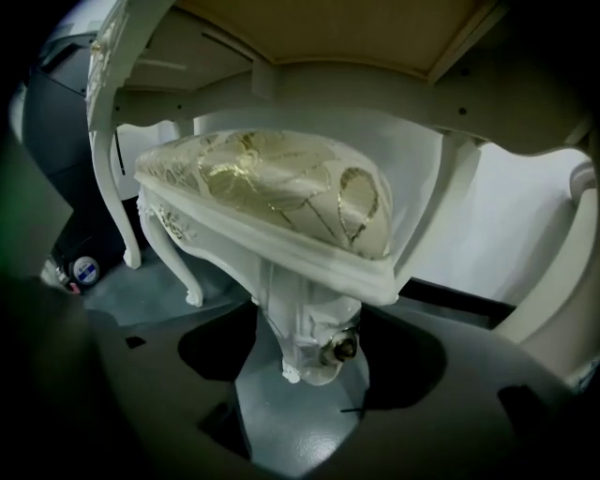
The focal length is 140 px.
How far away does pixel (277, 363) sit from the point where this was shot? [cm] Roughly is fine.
26 cm.

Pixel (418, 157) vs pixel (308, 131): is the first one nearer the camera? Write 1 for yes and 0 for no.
1

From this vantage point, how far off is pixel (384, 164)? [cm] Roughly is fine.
32 cm.

